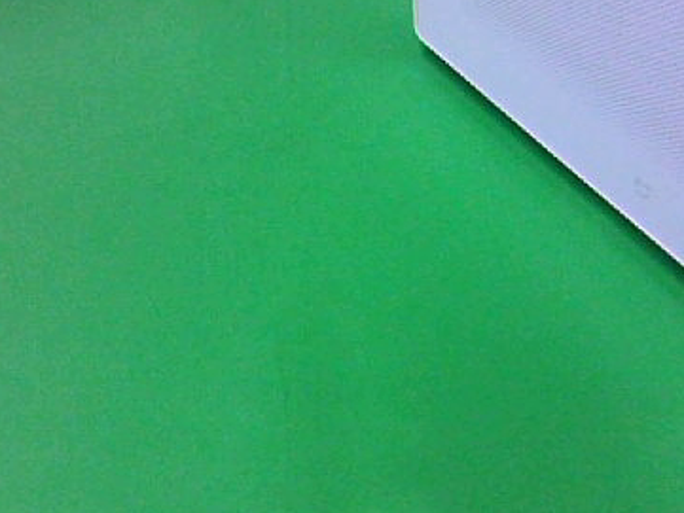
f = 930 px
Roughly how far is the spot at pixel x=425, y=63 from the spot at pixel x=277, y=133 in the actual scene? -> 99 millimeters
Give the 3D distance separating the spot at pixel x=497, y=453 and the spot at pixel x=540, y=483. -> 21 millimeters
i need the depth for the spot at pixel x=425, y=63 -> 547 millimeters
